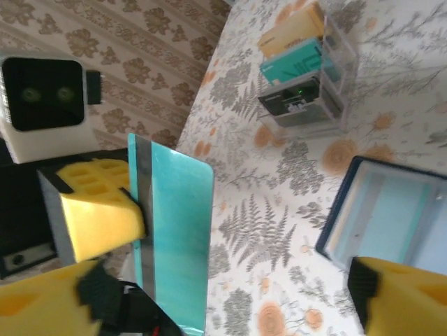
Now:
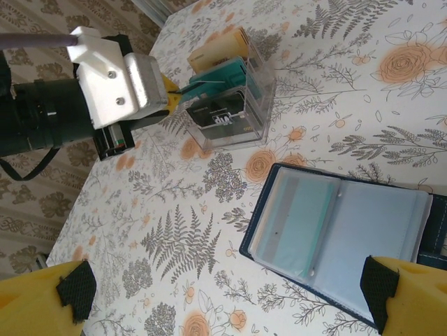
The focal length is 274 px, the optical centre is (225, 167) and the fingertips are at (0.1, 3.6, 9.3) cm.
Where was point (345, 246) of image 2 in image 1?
[441, 256]
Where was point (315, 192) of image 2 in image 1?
[405, 193]
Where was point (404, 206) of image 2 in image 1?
out of view
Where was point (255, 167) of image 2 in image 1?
[333, 159]
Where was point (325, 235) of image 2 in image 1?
[418, 244]
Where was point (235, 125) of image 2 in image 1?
[310, 113]
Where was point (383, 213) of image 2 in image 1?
out of view
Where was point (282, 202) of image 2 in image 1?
[364, 202]
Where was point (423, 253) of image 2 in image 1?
out of view
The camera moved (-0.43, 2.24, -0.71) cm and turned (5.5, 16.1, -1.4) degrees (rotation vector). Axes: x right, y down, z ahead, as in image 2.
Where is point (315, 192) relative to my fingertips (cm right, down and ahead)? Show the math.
In image 1: (405, 193)
Lens distortion: small
Without the rotation = (405, 193) rotated by (-5.5, -16.1, 1.4) degrees = (310, 218)
Parallax in y = 218 - 192 = 26 px
Pixels from centre = 218 - 167 = 51 px
Depth = (focal length · move down - pixels from centre · move ahead) / parallax = (274 · 2.24 - 51 · (-0.71)) / 26 = (613.76 - (-36.21)) / 26 = 649.97 / 26 = 25.0 cm
Right of the camera = (x - centre x) · depth / focal length = (315 - 225) · 25.0 / 274 = 8.2 cm
Down from the camera = (y - centre y) · depth / focal length = (192 - 167) · 25.0 / 274 = 2.3 cm
From the fingertips = (right, down, depth) - fingertips = (8.2, 2.3, 25.0) - (0.1, 3.6, 9.3) = (8.1, -1.3, 15.7) cm
Between the fingers? no
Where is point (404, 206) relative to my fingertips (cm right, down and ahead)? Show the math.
In image 1: out of view, so can't triangulate
Estimated depth ≈ 19.5 cm
Right of the camera ≈ 12.9 cm
Down from the camera ≈ 2.8 cm
From the fingertips = (right, down, depth) - fingertips = (12.9, 2.8, 19.5) - (0.1, 3.6, 9.3) = (12.8, -0.8, 10.2) cm
Between the fingers? no
